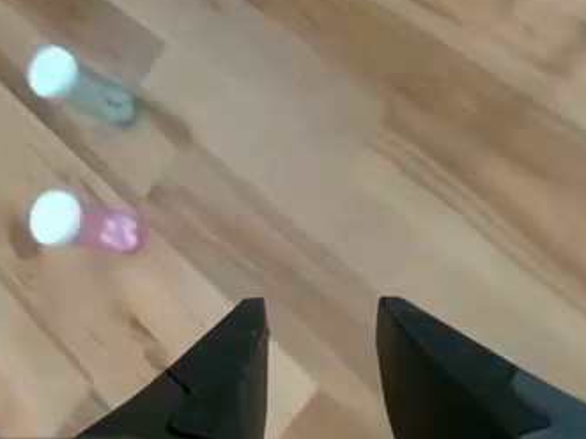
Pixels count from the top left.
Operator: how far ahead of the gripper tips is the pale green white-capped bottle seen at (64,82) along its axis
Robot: 19.4 cm
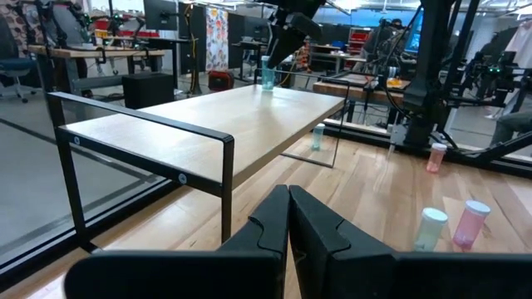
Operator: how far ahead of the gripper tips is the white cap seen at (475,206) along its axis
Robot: 19.7 cm
